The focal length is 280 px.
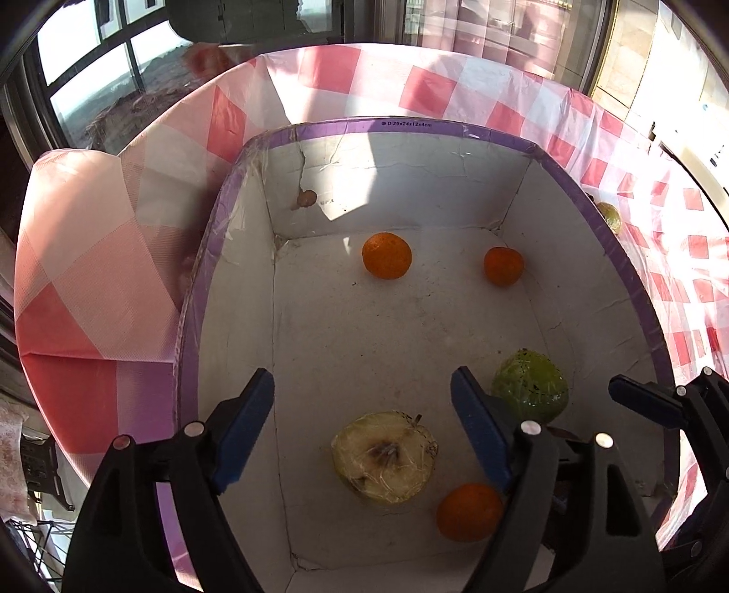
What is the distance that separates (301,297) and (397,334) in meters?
0.086

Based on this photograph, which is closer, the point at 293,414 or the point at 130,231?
the point at 130,231

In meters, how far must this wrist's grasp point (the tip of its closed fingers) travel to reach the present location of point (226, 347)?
0.072

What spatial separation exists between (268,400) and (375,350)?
12.5 centimetres

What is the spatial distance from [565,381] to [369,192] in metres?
0.217

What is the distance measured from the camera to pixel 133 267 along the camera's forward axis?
0.080 metres

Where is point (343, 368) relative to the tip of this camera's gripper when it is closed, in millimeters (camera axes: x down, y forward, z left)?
(17, 77, 14)

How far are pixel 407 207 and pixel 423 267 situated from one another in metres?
0.059

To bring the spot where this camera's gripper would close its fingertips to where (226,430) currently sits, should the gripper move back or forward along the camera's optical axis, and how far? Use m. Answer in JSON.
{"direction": "back", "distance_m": 0.061}

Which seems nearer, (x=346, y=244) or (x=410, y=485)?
(x=410, y=485)

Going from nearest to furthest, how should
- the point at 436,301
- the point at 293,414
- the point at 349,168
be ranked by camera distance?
the point at 293,414
the point at 349,168
the point at 436,301

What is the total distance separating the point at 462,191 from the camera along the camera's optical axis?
0.239 meters

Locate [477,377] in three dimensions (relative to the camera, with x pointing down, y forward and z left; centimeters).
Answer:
(6.1, 20.5, -9.1)

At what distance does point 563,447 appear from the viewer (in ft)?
0.203

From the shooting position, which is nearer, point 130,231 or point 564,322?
point 130,231

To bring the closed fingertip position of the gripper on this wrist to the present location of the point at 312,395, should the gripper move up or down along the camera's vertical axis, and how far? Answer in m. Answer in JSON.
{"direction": "down", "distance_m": 0.035}

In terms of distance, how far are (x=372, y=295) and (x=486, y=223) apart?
0.151 m

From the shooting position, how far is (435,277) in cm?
24.9

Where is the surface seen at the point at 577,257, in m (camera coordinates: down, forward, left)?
(-0.034, 0.174, -0.170)

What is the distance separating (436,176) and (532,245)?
112 mm

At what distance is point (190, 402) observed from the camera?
9.2cm

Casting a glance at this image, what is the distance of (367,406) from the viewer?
0.195 metres

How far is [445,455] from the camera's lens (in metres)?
0.175

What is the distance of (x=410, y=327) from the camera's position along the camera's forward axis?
0.225 meters

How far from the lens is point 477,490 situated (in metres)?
0.139

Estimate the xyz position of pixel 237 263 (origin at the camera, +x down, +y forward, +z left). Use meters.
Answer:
(-0.022, 0.155, 0.075)

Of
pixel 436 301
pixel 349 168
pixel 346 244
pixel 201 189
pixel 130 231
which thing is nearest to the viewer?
pixel 130 231
